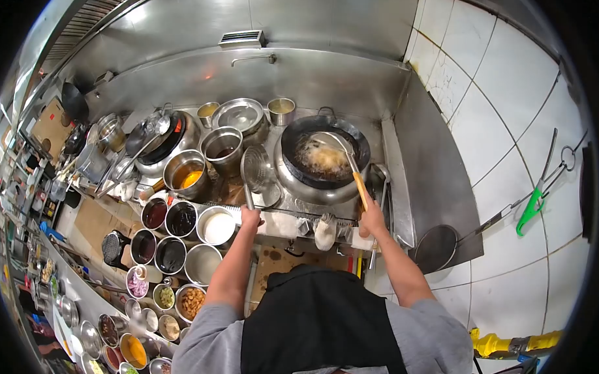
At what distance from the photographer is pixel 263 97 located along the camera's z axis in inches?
48.22

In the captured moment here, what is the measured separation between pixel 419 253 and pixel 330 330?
583mm

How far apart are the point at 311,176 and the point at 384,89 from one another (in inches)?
28.93

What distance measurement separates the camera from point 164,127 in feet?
3.368

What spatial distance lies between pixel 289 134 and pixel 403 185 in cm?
63.9

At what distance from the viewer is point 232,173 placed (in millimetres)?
1024

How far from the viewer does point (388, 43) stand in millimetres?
853

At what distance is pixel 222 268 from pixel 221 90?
1253mm

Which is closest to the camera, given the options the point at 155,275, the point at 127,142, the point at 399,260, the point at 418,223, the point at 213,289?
the point at 213,289

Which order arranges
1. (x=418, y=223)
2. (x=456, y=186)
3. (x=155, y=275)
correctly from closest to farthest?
1. (x=456, y=186)
2. (x=155, y=275)
3. (x=418, y=223)

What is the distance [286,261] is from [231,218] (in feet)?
2.642

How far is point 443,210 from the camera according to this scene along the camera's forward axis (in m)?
0.638

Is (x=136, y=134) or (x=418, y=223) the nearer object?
(x=418, y=223)

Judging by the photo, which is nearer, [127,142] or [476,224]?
[476,224]

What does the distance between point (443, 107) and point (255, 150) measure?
0.874m

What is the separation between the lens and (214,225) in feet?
2.574

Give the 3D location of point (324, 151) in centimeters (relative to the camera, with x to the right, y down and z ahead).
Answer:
(12.2, -17.2, 95.4)

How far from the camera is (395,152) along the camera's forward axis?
1056 mm

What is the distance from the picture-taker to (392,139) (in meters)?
1.102

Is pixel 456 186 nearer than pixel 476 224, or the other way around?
pixel 476 224

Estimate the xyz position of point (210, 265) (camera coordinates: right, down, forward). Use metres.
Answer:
(-0.360, 0.320, 0.710)

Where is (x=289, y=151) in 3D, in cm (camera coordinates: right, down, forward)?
(-4.7, -16.6, 91.4)

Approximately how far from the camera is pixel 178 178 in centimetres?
88.2
